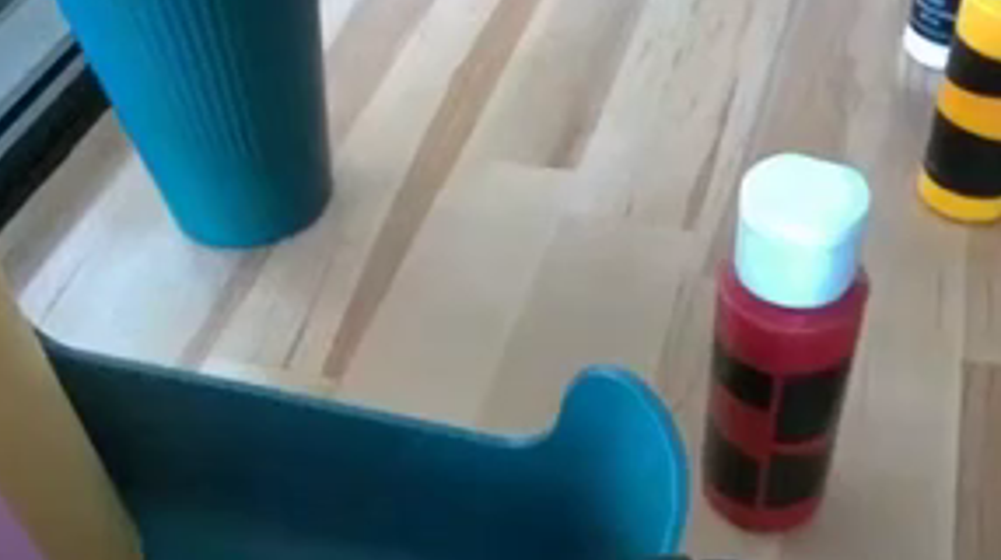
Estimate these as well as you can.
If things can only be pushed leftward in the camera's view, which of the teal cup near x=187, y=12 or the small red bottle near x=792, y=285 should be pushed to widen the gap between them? the teal cup
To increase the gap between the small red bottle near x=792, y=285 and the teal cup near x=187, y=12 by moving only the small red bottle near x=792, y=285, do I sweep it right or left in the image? right
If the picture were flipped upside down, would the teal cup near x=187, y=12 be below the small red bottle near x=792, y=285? yes
